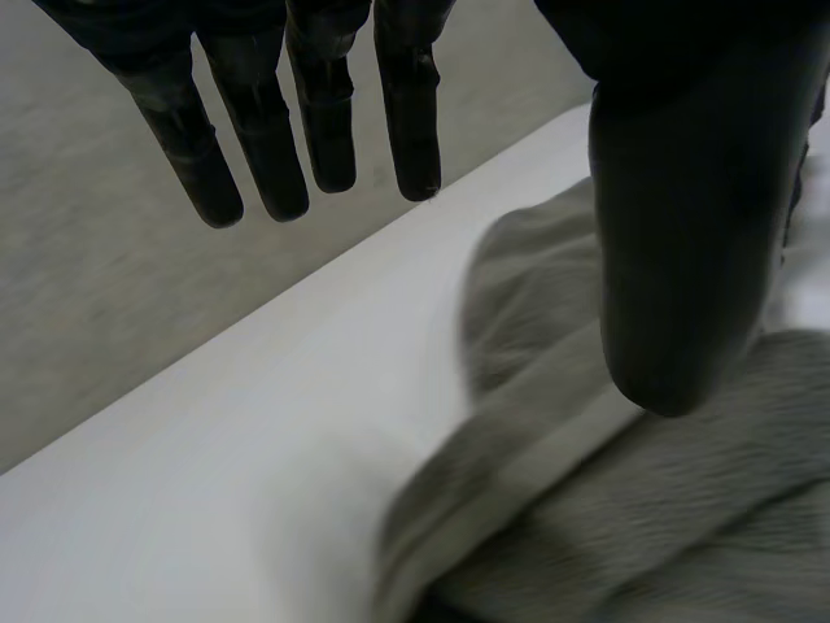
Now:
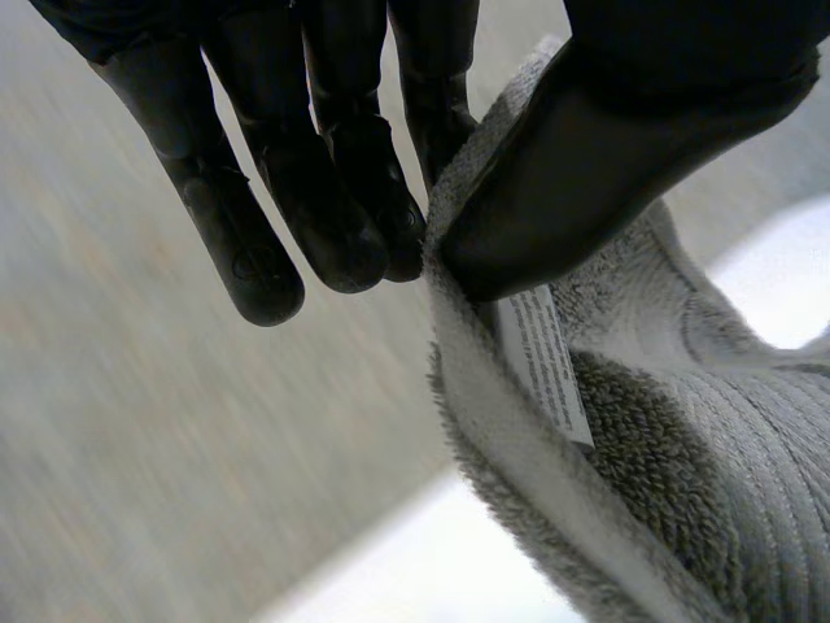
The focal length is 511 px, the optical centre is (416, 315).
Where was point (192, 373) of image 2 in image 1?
out of view
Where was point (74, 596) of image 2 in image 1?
out of view
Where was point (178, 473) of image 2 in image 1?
out of view
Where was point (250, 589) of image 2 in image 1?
out of view
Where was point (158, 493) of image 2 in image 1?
out of view
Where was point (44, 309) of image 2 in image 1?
out of view
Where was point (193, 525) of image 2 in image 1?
out of view
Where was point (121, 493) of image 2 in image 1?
out of view
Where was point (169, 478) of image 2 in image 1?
out of view
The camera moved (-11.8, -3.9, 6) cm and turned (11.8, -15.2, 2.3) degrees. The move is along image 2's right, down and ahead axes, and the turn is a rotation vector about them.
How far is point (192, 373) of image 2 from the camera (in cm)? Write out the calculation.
Same point in image 1: out of view, so can't triangulate
Estimated depth ≈ 55.3 cm
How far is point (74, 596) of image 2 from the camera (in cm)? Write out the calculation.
Same point in image 1: out of view, so can't triangulate
Estimated depth ≈ 51.5 cm
